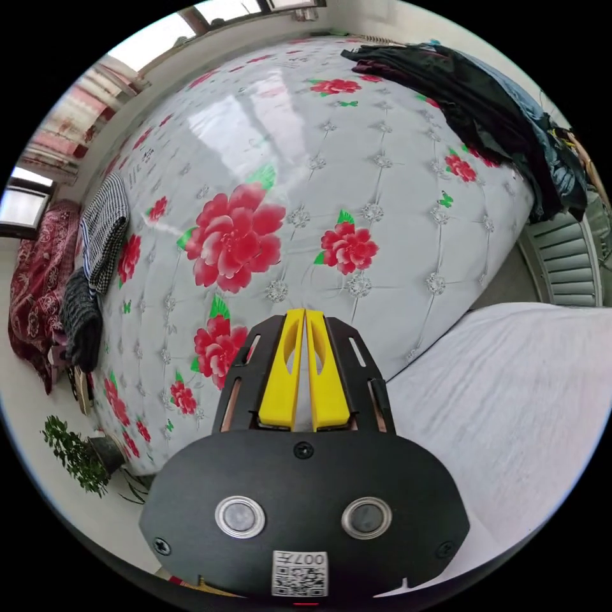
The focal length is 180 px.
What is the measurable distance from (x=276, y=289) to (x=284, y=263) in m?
0.04

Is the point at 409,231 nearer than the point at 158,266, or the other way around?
the point at 409,231

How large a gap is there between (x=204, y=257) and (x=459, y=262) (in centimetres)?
49.4

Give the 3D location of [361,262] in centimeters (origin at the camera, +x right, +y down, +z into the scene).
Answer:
(8.4, -7.7, 27.5)

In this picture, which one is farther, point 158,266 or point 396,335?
point 158,266

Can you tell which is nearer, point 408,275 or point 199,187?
point 408,275

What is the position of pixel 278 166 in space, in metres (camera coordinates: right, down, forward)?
(-0.063, -0.299, 0.298)

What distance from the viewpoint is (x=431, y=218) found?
254mm

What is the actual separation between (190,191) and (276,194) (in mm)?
256

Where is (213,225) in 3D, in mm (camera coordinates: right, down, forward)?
(-199, -178, 322)

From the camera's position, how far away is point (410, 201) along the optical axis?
0.846 ft

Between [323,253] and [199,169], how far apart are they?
16.87 inches

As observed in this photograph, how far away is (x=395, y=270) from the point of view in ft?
0.88

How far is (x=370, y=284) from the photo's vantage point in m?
0.27

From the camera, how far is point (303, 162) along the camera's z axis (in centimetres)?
28.9

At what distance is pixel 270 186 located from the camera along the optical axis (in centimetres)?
30.1

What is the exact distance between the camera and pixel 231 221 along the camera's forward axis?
314 millimetres

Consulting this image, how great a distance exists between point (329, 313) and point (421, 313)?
15.4 cm

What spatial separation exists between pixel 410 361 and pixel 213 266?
0.41 meters

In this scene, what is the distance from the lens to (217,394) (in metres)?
0.32

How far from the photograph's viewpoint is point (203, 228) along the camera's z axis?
32.7 centimetres
